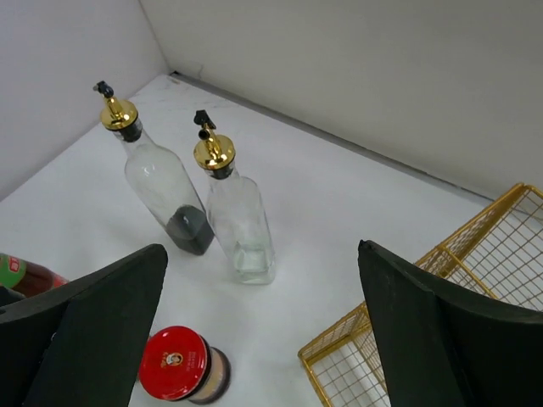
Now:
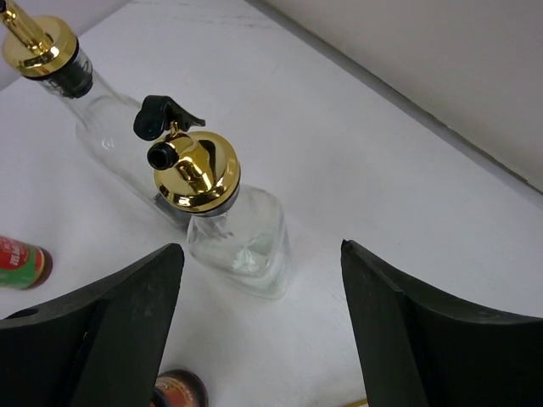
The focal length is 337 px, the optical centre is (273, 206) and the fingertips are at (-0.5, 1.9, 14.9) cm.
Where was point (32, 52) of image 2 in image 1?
[116, 117]
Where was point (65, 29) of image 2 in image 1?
[130, 105]
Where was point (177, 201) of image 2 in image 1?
[205, 165]
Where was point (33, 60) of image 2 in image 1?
[116, 121]
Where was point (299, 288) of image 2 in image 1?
[285, 275]
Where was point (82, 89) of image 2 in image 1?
[135, 137]
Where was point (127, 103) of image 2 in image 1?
[159, 147]
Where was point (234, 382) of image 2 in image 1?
[247, 351]
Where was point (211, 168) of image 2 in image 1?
[220, 147]
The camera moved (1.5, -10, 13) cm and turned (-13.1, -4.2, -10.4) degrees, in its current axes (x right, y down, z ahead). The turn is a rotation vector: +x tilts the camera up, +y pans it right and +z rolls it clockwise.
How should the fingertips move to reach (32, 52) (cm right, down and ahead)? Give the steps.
In image 1: (116, 117)
Lens distortion: small
Without the rotation = (116, 117) rotated by (13.1, 4.2, 10.4) degrees = (158, 4)
Shift in x = 158 − 32 = 126 px
Pixels from centre = 158 − 273 = -115 px
Depth = (focal length × move right − pixels from centre × move ahead) / shift = (337 × 1.5 − (-115) × 13) / 126 = (505.5 − (-1495)) / 126 = 2000.5 / 126 = 15.9 cm
Right of the camera ≈ -11.5 cm
Down from the camera ≈ -7.4 cm
Offset = (right, down, depth) − fingertips = (-11.5, -7.4, 15.9) − (-0.5, 1.9, 14.9) = (-11.0, -9.3, 1.0) cm
Would closing now pinch that exact spot? no
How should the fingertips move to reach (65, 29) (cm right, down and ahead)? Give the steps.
In image 1: (130, 105)
Lens distortion: small
Without the rotation = (130, 105) rotated by (13.1, 4.2, 10.4) degrees = (174, -7)
Shift in x = 174 − 65 = 109 px
Pixels from centre = 174 − 273 = -99 px
Depth = (focal length × move right − pixels from centre × move ahead) / shift = (337 × 1.5 − (-99) × 13) / 109 = (505.5 − (-1287)) / 109 = 1792.5 / 109 = 16.4 cm
Right of the camera ≈ -10.2 cm
Down from the camera ≈ -8.7 cm
Offset = (right, down, depth) − fingertips = (-10.2, -8.7, 16.4) − (-0.5, 1.9, 14.9) = (-9.7, -10.6, 1.5) cm
Would closing now pinch that exact spot? no
